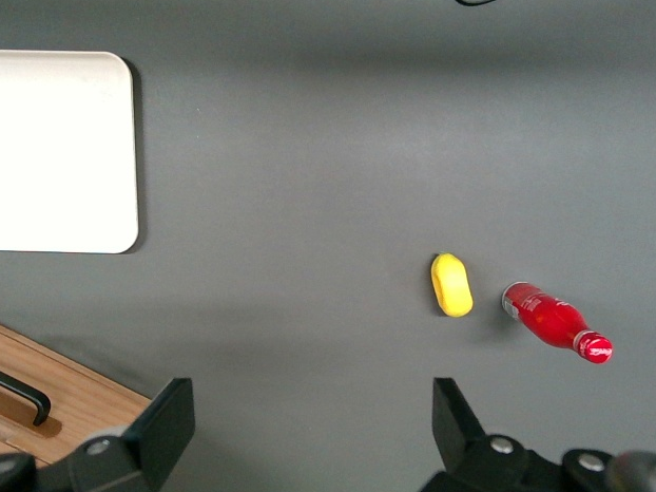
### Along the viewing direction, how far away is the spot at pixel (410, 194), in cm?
Approximately 54.3 cm.

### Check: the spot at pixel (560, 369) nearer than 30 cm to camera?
No

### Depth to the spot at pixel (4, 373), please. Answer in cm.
I'd say 51.9 cm.

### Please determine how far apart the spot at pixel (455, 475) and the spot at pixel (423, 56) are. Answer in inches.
Roughly 21.1 in in a straight line.

